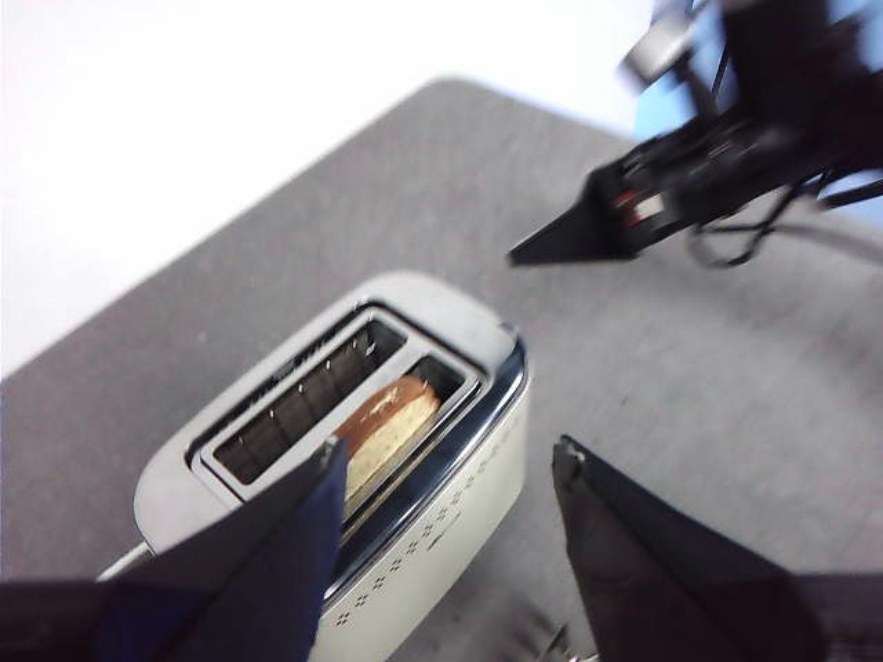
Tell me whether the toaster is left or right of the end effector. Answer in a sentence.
The side of the gripper that the toaster is on is the left.
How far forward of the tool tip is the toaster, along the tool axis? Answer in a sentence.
Measured along the approach axis, the fingertips are short of the toaster by 19 cm.
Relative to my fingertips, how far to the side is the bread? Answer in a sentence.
The TCP must translate sideways to align with the bread, by 4 cm to the left.
